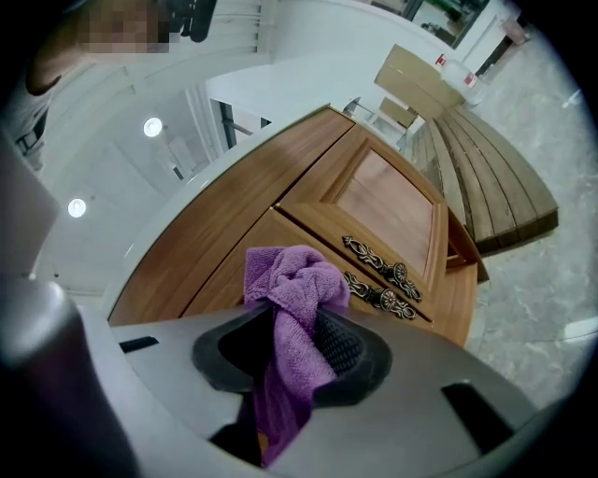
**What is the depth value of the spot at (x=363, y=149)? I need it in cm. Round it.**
Around 21 cm.

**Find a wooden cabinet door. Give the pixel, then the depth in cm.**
(x=201, y=281), 11 cm

